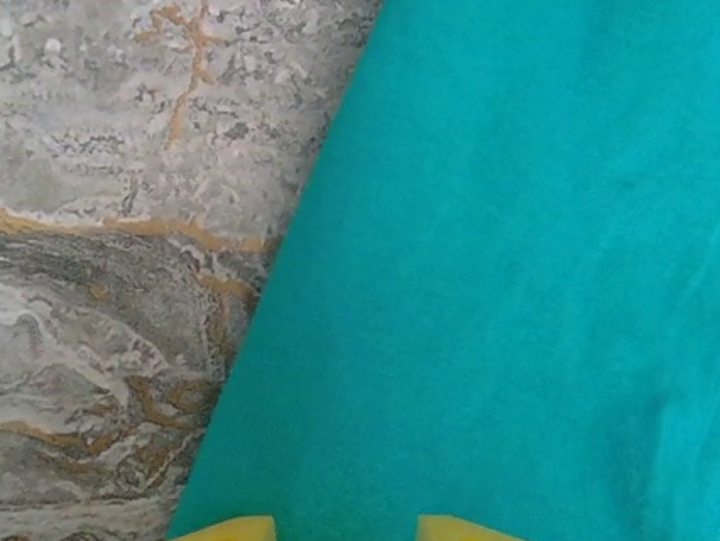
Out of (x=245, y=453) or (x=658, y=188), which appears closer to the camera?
(x=245, y=453)

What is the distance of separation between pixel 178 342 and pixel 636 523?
85 mm

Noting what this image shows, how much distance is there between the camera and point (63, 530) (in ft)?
0.30

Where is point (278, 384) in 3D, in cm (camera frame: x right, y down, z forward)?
(-1.2, 1.7, 9.9)

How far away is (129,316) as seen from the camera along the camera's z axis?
9.6 cm

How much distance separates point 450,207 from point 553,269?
0.02 metres

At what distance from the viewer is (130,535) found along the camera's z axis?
0.09m

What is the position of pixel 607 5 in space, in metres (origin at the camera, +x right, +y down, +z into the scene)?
(0.042, -0.045, 0.117)

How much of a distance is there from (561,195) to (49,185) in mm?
80

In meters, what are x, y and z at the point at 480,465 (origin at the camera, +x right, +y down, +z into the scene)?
(0.020, 0.032, 0.108)

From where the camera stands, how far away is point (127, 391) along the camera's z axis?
0.10m

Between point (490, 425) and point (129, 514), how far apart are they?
0.06 metres

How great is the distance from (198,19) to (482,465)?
8.3cm

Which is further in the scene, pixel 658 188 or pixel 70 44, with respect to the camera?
pixel 658 188

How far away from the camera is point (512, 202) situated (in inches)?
4.30

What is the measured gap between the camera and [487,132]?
0.356ft

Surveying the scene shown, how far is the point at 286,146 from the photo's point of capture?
0.10 m

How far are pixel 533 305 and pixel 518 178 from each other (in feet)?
0.07

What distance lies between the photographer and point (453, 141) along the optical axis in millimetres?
107

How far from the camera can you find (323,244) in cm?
10.1
